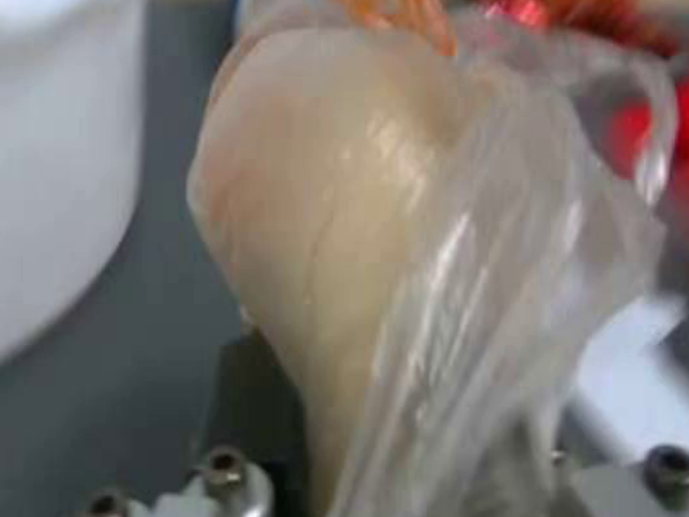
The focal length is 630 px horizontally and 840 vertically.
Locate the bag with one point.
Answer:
(406, 273)

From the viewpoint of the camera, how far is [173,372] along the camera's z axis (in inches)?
8.50

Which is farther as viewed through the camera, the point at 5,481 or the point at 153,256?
the point at 153,256

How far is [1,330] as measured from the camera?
205 mm

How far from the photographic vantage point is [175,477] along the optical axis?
18.9 centimetres

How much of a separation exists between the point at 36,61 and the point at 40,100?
10 mm

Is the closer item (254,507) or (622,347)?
(254,507)

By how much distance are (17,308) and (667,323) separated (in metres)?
0.231

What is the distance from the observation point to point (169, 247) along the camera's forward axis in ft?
0.851

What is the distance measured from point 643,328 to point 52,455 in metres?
0.206

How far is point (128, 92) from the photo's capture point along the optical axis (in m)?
0.226

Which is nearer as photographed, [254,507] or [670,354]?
[254,507]

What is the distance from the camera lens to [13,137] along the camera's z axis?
17.9 centimetres

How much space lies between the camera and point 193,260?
0.839ft

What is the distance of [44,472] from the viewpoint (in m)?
0.186

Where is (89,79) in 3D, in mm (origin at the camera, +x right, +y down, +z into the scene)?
(-82, -43, 198)

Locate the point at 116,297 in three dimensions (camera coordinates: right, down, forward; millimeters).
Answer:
(-88, 12, 237)
